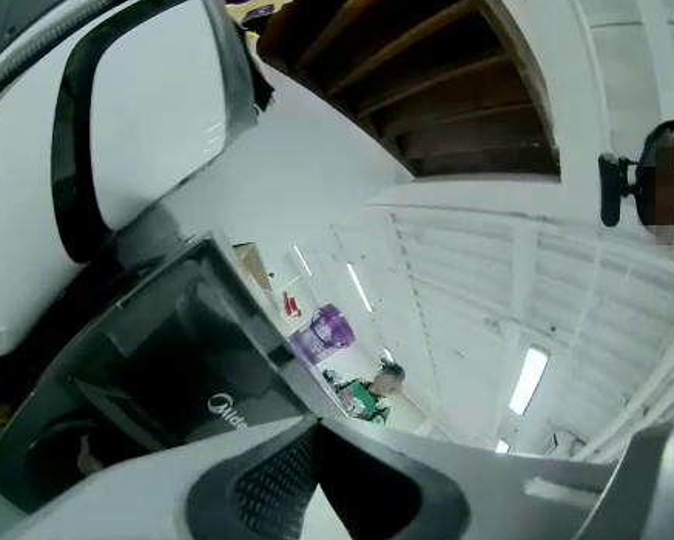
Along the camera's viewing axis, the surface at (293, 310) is 1033 mm out.
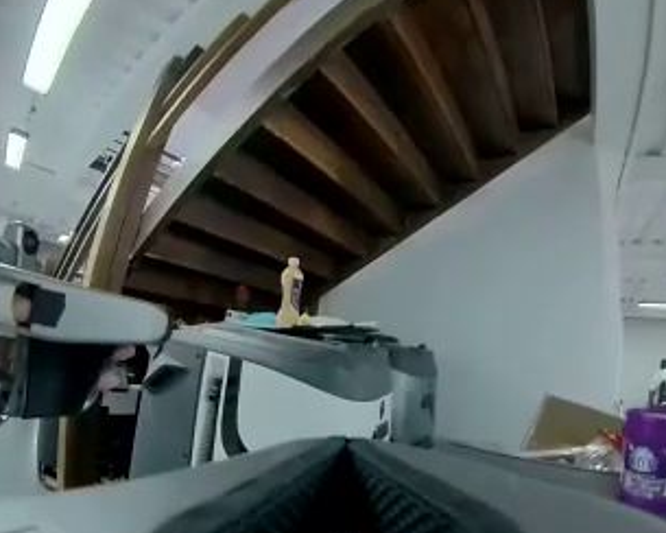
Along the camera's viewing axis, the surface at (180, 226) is 1519 mm out.
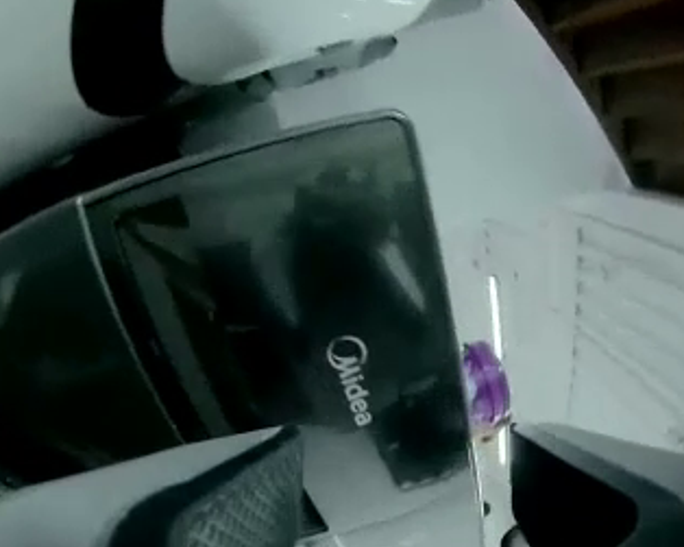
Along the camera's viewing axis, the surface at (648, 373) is 1721 mm out.
